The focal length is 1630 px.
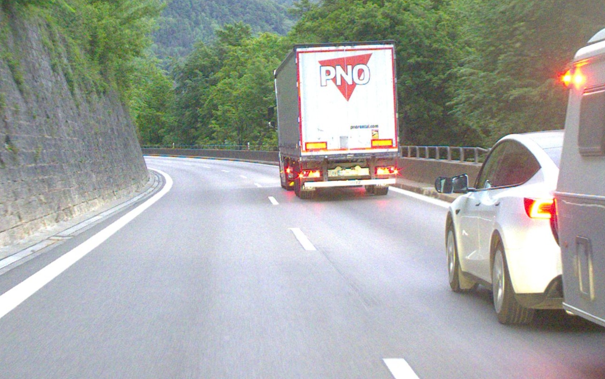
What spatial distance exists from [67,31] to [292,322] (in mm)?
30571

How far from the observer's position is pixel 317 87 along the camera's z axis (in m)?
40.5

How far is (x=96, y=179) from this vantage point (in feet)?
133

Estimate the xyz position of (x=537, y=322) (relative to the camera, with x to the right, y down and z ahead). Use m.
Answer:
(1.76, 0.99, 12.31)

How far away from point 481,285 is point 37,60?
21782 millimetres

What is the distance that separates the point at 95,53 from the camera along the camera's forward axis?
49.3 m

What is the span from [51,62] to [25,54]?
19.0 ft

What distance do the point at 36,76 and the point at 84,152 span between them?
268 inches

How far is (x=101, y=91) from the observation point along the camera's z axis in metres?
49.2

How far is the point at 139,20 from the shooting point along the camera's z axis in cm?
6045

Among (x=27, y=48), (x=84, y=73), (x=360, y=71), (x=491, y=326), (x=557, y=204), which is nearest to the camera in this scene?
(x=557, y=204)

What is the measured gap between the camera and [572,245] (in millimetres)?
11998

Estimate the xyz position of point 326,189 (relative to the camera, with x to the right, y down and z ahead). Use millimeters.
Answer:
(642, -2, 42857)

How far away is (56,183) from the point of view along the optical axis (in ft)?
106

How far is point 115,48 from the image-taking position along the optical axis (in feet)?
180

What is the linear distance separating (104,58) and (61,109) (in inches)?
670

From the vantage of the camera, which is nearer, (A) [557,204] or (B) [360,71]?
(A) [557,204]

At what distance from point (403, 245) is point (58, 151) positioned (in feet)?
40.1

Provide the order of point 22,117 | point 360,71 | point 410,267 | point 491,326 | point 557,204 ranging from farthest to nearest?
point 360,71
point 22,117
point 410,267
point 491,326
point 557,204

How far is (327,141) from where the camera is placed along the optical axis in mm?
40644

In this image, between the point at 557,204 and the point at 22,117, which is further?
the point at 22,117

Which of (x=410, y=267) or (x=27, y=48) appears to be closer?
(x=410, y=267)

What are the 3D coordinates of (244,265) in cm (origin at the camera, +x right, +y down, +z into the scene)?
(-74, 97, 2096)
